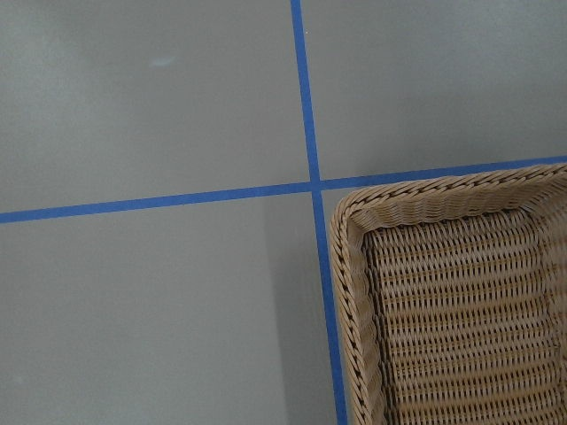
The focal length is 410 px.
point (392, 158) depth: 16.5 inches
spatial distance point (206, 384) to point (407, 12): 16.9 inches
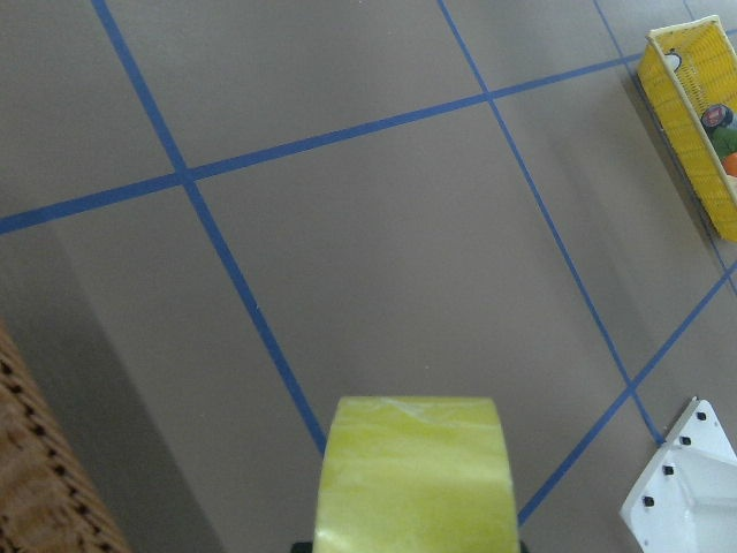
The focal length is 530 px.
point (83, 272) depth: 13.8 inches
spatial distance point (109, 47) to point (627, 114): 29.5 inches
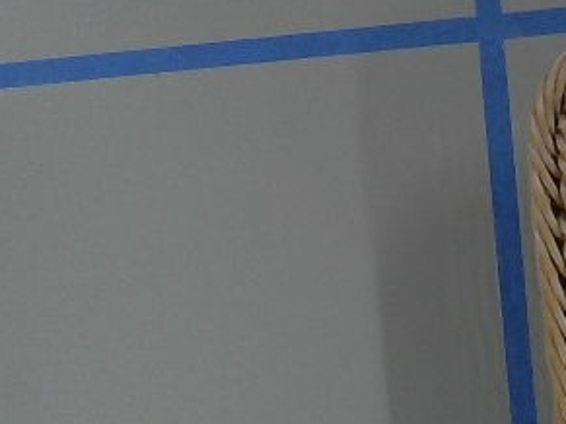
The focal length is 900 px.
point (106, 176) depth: 14.6 inches
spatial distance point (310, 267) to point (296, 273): 0.2 inches
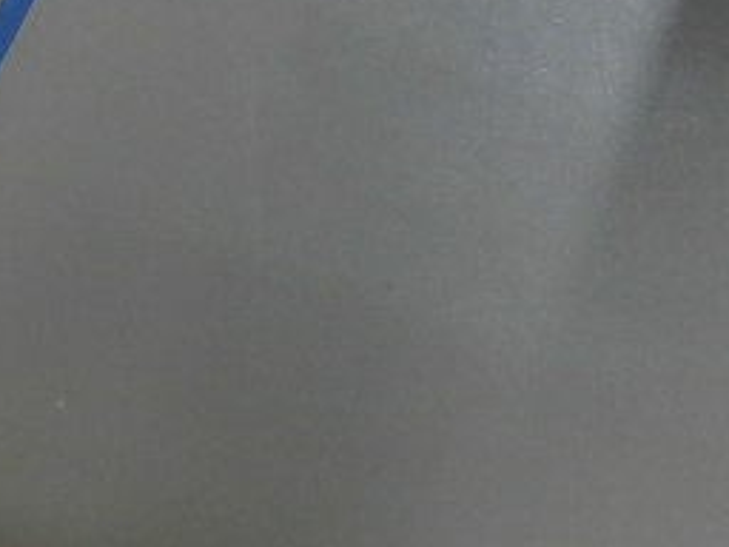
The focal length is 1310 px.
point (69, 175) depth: 17.8 inches
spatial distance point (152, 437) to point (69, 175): 3.6 inches
